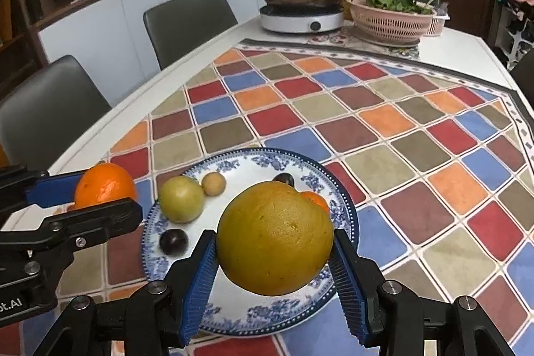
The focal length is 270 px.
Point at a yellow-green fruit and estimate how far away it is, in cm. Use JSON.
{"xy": [273, 237], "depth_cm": 9.6}
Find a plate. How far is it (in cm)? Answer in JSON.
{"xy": [236, 311], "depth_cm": 20.0}
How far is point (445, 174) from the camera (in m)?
0.295
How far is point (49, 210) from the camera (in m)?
0.298
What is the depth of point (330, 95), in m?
0.440
